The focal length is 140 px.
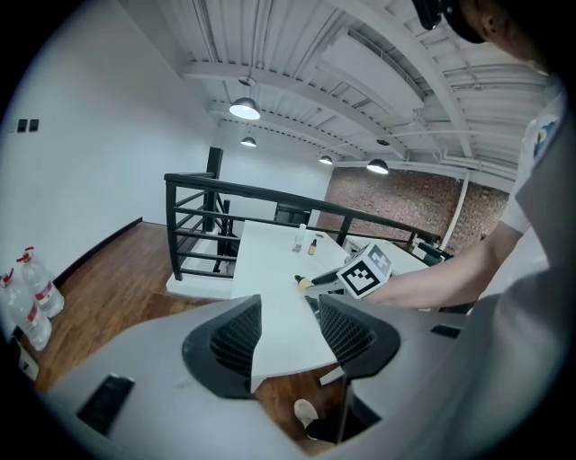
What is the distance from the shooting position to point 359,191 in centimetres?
496.4

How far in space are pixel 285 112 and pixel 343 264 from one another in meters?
4.389

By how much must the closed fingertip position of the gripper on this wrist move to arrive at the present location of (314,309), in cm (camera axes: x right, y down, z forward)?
(5.7, 17.8, 22.9)

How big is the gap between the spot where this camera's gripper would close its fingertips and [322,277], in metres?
0.282

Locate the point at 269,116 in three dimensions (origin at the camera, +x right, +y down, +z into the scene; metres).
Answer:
(-0.652, -3.330, 3.458)

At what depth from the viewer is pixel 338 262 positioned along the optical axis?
653 millimetres

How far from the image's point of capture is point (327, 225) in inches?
263.78

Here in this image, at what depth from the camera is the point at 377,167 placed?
2.656 meters

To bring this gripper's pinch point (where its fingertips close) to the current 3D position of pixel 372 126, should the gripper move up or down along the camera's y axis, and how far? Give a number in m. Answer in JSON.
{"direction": "up", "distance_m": 2.354}

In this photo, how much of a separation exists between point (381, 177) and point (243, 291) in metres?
5.244

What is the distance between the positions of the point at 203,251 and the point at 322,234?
4.640 feet

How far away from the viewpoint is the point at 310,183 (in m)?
6.492

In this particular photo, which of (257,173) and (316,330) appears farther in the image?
(257,173)

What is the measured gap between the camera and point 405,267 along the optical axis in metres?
0.768

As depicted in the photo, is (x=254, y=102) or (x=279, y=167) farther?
(x=279, y=167)

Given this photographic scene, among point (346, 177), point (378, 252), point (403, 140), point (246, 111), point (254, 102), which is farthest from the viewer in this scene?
point (346, 177)

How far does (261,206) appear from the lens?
20.304 ft

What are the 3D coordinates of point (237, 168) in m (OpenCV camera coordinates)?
(-2.283, -2.439, 5.315)

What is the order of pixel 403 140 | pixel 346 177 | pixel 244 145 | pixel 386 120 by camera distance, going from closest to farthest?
pixel 386 120
pixel 403 140
pixel 244 145
pixel 346 177

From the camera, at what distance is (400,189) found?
10.978ft

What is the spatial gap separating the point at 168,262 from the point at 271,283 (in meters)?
1.646

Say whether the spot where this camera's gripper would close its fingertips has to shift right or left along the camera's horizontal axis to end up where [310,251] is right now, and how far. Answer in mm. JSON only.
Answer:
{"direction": "right", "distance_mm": 89}

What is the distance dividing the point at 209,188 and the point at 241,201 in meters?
5.344

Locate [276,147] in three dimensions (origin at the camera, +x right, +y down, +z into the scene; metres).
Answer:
(-0.622, -3.406, 5.449)

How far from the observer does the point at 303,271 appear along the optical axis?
51.8 centimetres

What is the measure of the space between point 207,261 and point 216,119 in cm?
507.3

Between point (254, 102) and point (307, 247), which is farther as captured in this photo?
point (254, 102)
